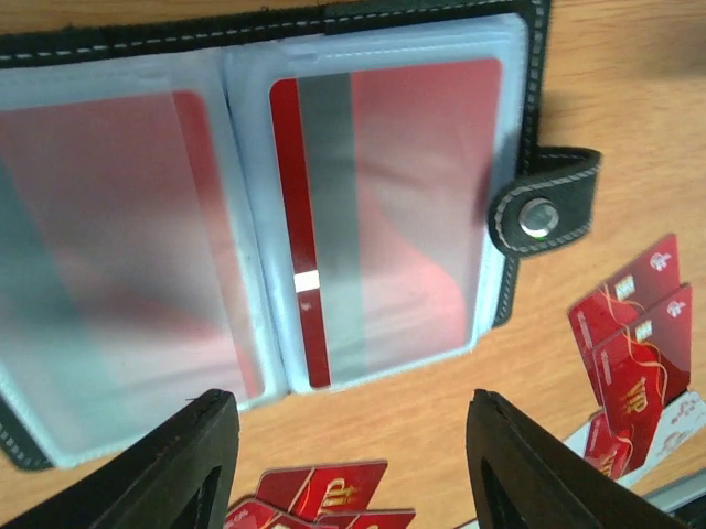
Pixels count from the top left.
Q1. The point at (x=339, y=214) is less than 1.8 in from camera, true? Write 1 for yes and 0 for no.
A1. 0

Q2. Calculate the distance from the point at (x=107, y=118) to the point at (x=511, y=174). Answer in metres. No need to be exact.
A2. 0.09 m

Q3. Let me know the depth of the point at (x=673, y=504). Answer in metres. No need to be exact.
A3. 0.34 m

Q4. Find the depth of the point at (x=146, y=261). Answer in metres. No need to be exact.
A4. 0.09 m

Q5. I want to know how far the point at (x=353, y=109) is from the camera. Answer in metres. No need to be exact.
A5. 0.09 m

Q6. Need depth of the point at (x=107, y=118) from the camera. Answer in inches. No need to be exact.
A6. 3 in

